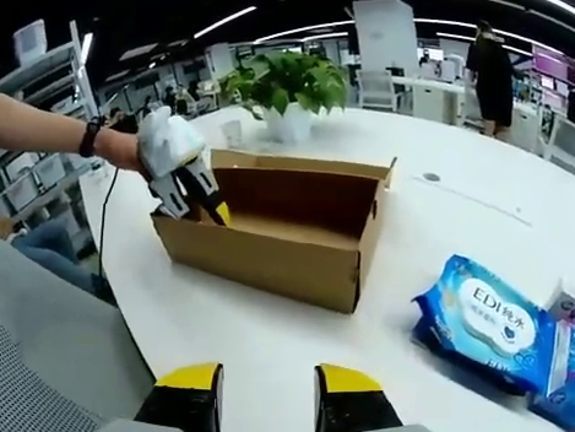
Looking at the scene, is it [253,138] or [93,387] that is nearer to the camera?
[93,387]

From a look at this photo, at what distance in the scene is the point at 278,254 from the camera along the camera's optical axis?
26.0 centimetres

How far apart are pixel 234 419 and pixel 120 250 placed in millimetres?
399

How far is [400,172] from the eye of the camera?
1.770 ft

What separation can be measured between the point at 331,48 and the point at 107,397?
657.6 centimetres

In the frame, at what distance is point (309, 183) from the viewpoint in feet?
1.249

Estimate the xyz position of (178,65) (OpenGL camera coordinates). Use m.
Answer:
(-2.435, 3.616, -4.958)

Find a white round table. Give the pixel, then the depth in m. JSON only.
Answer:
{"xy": [450, 211], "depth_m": 0.400}

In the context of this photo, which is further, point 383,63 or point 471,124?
point 383,63

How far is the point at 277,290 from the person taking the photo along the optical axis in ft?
0.978

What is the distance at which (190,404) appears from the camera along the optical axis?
0.061 metres

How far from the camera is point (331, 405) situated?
7.0 centimetres

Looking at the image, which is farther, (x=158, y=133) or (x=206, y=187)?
(x=206, y=187)

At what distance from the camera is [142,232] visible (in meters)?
0.476

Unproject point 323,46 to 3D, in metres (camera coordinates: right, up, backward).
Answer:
(0.917, 4.052, -5.167)

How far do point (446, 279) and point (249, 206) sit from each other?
33.8cm

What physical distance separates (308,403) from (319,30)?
6697mm

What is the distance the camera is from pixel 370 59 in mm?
4764
